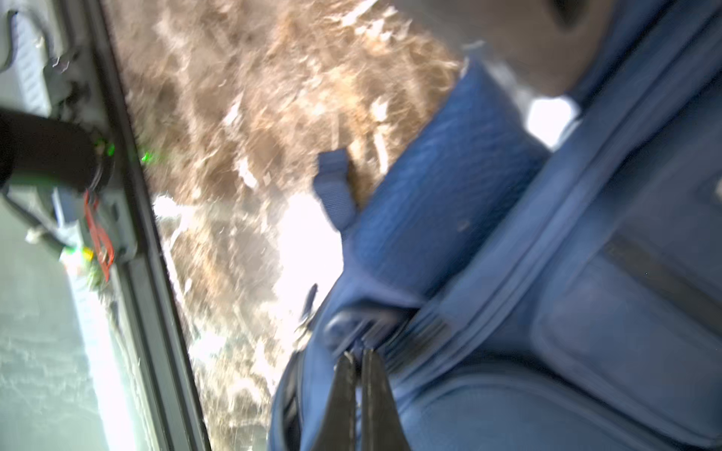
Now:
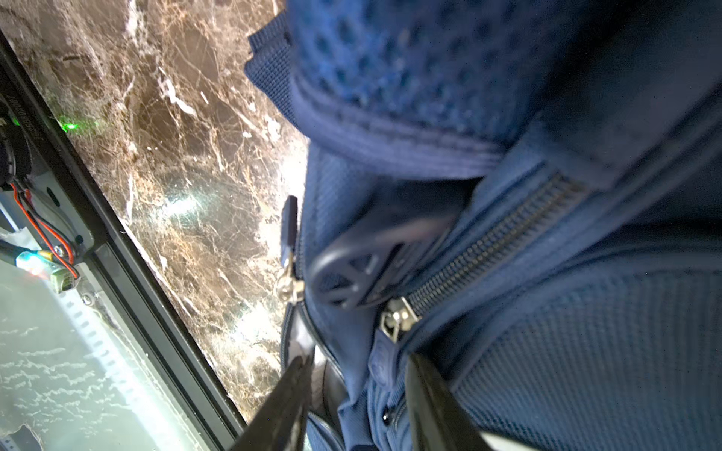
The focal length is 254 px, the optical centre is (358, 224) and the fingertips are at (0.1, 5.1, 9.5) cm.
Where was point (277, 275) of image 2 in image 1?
[286, 324]
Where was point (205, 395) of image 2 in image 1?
[182, 414]
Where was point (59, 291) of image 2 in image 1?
[89, 290]
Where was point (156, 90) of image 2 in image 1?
[230, 164]
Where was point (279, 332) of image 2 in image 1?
[271, 370]
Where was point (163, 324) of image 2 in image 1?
[167, 339]
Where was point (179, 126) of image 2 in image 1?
[238, 193]
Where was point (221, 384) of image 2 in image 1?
[200, 407]
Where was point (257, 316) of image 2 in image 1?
[255, 352]
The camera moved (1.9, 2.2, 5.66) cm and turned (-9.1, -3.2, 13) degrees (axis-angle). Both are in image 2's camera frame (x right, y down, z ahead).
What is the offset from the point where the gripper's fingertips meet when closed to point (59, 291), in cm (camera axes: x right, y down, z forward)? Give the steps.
Same point in image 1: (89, 290)
Lens distortion: small
With the camera's turn undone = (89, 290) rotated by (9.1, 3.2, -13) degrees = (143, 298)
Parallax in x = 143 − 59 = 84 px
Pixels from centre = 143 − 358 = -215 px
Depth = (focal length × move right − pixels from centre × move ahead) / parallax = (254 × 1.9 − (-215) × 5.66) / 84 = (482.6 − (-1216.9)) / 84 = 1699.5 / 84 = 20.2 cm
Right of the camera ≈ -23.9 cm
Down from the camera ≈ 4.9 cm
Offset = (right, down, depth) − fingertips = (-23.9, 4.9, 20.2) − (0.1, 5.1, 9.5) = (-24.0, -0.2, 10.7) cm
Between the fingers? no
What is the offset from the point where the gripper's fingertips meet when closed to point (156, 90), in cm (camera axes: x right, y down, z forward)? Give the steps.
Same point in image 1: (230, 164)
Lens distortion: small
With the camera's turn undone = (230, 164) rotated by (9.1, 3.2, -13) degrees = (228, 152)
Parallax in x = 228 − 156 = 72 px
Pixels from centre = 228 − 358 = -130 px
Depth = (focal length × move right − pixels from centre × move ahead) / parallax = (254 × 1.9 − (-130) × 5.66) / 72 = (482.6 − (-735.8)) / 72 = 1218.4 / 72 = 16.9 cm
Right of the camera ≈ -13.5 cm
Down from the camera ≈ -8.4 cm
Offset = (right, down, depth) − fingertips = (-13.5, -8.4, 16.9) − (0.1, 5.1, 9.5) = (-13.6, -13.5, 7.4) cm
Between the fingers? no
